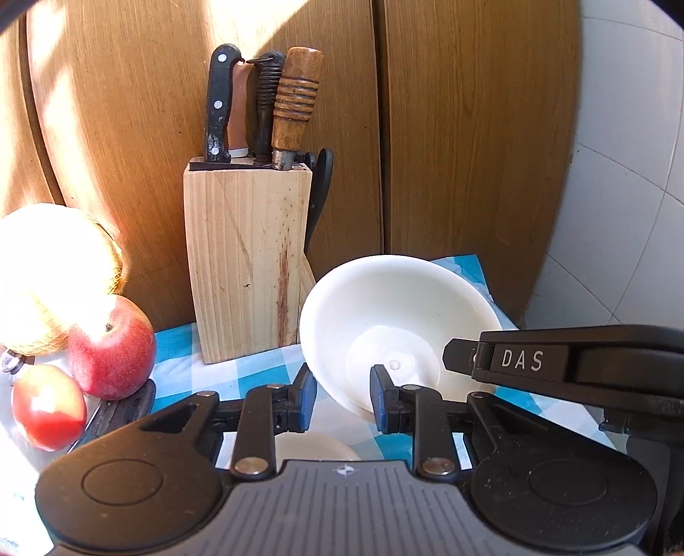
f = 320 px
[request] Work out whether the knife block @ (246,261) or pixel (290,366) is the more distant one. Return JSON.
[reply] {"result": "pixel (290,366)"}
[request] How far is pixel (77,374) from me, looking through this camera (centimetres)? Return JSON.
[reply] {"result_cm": 17.9}
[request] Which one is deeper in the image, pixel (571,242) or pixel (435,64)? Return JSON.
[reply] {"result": "pixel (571,242)"}
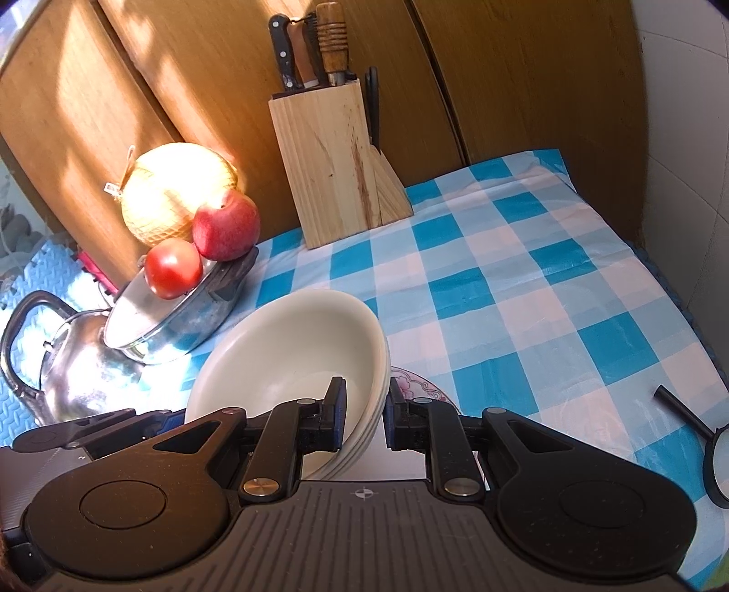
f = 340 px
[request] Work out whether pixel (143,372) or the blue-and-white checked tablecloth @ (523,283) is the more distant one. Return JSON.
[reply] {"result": "pixel (143,372)"}
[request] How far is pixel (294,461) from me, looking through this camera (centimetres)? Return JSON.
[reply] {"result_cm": 6.7}
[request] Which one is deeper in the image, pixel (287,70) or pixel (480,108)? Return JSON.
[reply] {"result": "pixel (480,108)"}
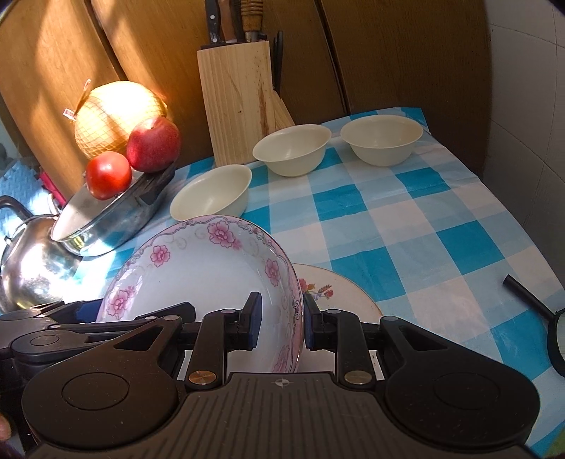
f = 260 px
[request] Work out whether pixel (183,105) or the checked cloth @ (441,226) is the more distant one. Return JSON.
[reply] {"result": "pixel (183,105)"}
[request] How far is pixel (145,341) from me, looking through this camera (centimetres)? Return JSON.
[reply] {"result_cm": 7.5}
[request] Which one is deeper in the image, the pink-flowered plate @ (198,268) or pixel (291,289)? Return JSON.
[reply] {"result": "pink-flowered plate @ (198,268)"}
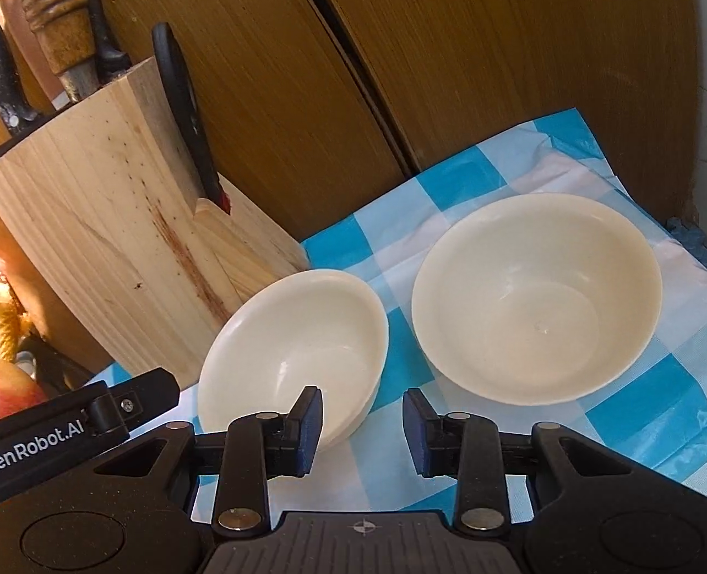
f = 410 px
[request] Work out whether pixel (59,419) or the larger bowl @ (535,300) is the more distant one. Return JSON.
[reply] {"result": "larger bowl @ (535,300)"}
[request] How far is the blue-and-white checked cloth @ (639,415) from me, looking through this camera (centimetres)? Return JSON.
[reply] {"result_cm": 14.8}
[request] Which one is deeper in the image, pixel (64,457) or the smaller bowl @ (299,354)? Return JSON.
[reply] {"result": "smaller bowl @ (299,354)"}
